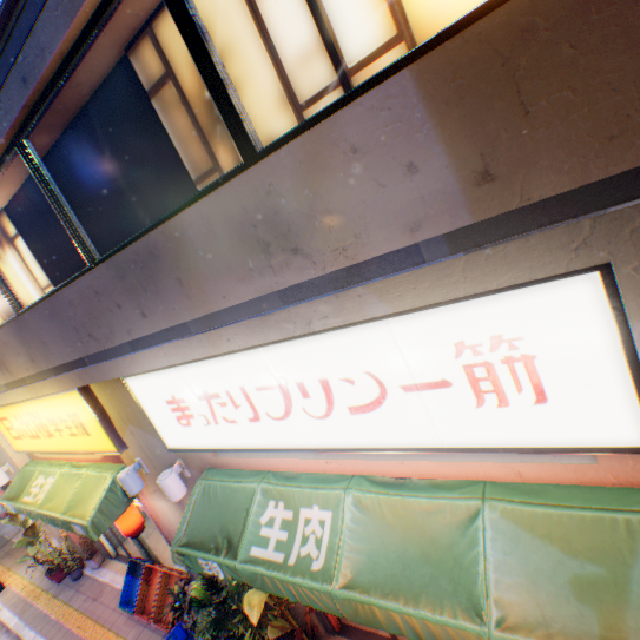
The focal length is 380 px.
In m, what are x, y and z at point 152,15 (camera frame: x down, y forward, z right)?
(-2.67, 3.06, -1.47)

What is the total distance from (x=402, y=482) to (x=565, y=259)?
2.66 meters

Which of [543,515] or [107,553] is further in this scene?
[107,553]

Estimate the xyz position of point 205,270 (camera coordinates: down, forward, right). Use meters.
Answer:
(-0.46, 3.37, -1.05)

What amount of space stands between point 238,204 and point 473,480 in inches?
123

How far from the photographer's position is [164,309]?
3905mm

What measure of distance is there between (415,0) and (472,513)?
381cm

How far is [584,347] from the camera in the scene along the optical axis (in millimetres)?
2428

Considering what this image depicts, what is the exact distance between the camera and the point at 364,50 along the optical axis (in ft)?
8.36

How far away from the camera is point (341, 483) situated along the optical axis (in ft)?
13.7

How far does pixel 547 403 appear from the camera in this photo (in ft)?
8.89

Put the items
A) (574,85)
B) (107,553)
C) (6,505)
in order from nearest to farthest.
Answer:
(574,85) → (6,505) → (107,553)

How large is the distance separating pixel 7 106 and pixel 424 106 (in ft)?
13.5

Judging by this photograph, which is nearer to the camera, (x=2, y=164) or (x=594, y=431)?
(x=594, y=431)

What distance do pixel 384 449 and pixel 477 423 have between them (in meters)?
0.94

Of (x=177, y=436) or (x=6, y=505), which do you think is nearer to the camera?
(x=177, y=436)

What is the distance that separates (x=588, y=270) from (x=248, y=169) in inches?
91.7

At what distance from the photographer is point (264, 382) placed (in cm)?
392

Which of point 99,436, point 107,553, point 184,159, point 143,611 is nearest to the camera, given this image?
point 184,159

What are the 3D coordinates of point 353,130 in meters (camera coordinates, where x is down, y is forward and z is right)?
(-1.17, 2.25, 0.20)

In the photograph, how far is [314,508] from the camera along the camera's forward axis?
4227 millimetres

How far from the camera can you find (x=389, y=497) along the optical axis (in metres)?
3.76

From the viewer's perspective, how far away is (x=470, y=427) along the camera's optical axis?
121 inches
